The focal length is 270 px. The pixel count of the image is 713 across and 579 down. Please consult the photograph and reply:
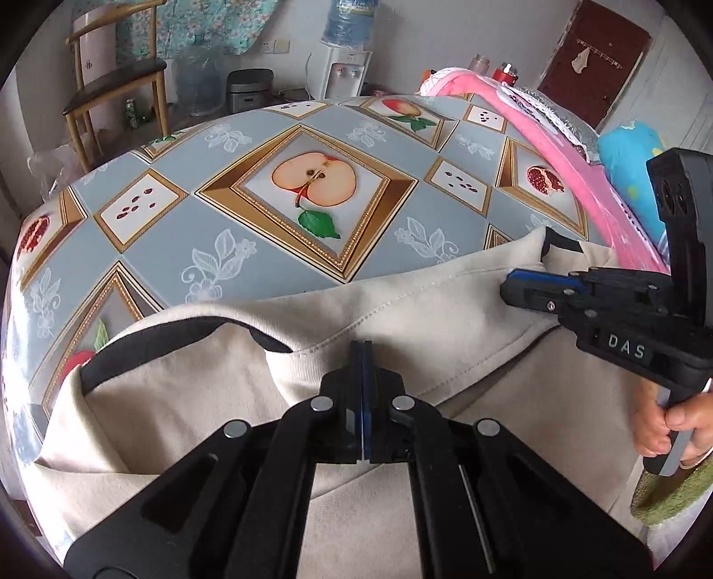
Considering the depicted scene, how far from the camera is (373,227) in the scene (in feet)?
0.617

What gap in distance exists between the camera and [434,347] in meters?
0.120

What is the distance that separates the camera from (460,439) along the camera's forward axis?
6.8 centimetres

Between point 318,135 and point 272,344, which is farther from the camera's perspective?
point 318,135

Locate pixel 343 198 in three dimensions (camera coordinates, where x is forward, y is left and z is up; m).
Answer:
(0.197, 0.011, 0.064)

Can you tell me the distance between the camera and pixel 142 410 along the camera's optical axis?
0.280 feet

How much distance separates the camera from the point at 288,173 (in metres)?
0.199

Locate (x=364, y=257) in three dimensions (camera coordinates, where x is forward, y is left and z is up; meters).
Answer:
(0.173, -0.004, 0.017)

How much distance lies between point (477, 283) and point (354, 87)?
163.7cm

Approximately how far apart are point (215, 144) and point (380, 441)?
0.843 ft

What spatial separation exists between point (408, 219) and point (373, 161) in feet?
0.242

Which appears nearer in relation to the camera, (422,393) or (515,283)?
(422,393)

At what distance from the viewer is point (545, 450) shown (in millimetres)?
112

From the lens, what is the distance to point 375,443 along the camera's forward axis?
0.225 ft

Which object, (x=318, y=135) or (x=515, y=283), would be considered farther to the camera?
(x=318, y=135)

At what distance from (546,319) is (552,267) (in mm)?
93

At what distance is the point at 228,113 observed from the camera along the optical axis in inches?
41.48
